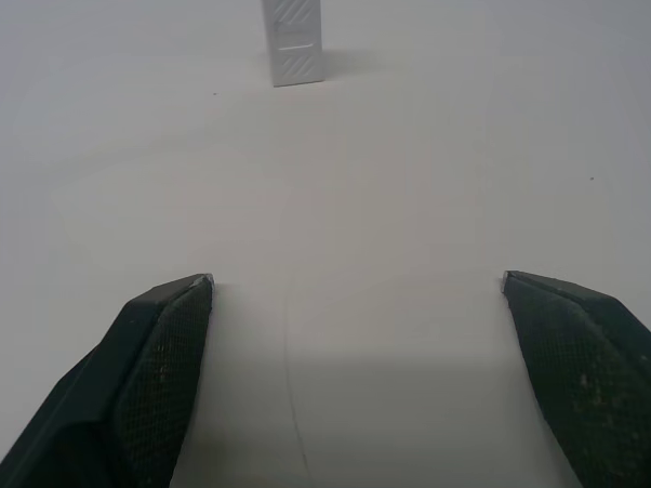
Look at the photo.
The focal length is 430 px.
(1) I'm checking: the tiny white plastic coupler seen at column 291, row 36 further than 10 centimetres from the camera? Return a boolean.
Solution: True
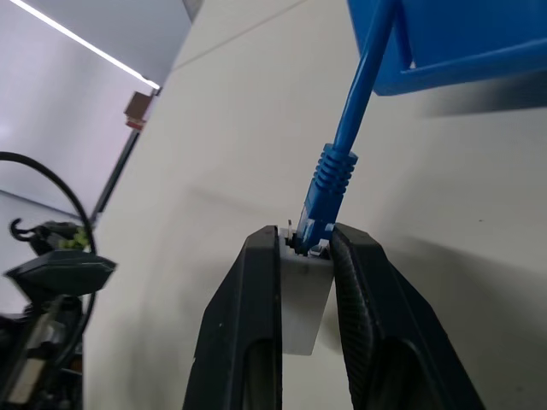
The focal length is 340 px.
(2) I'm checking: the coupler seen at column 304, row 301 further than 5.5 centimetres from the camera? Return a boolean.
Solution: True
